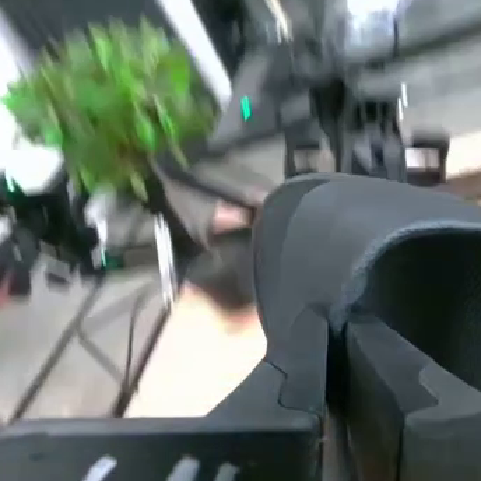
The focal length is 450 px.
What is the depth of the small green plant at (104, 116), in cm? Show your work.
Real size ≈ 18.2 cm
Endpoints: (62, 155), (180, 48)
Size in pixels = √((180 - 62)² + (155 - 48)²) = 159 px
Depth = focal length · real size / size in pixels = 450 · 18.2 / 159 = 51.5 cm
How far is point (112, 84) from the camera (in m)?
0.472
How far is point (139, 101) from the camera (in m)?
0.490
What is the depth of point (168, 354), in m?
0.712
